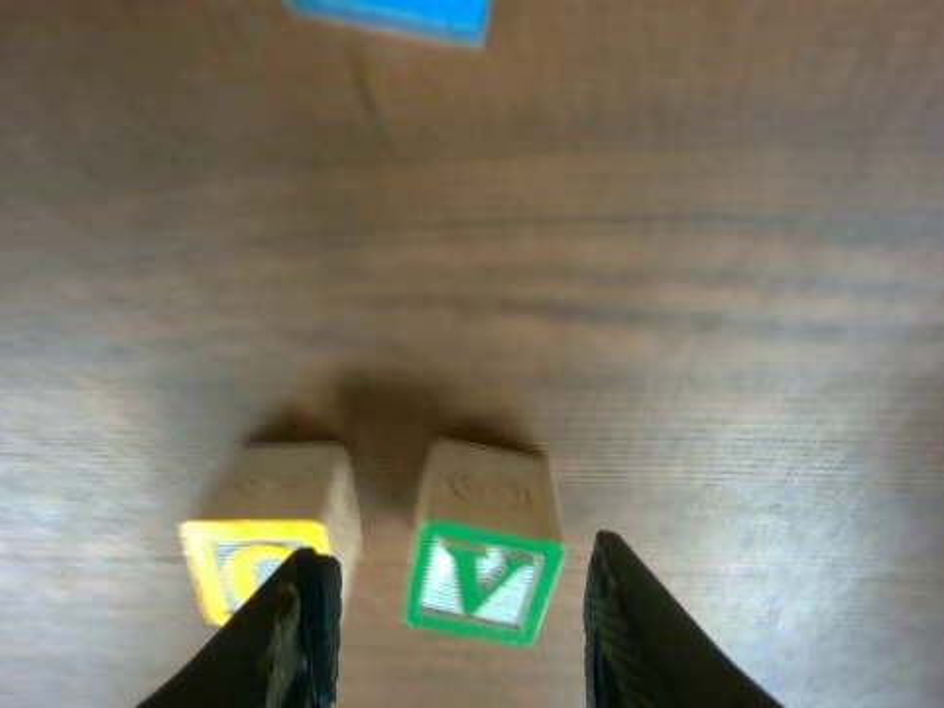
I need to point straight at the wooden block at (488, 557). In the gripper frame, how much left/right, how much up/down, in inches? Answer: It's 0.4 inches right and 0.9 inches down.
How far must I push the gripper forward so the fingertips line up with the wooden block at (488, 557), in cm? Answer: Approximately 2.8 centimetres.
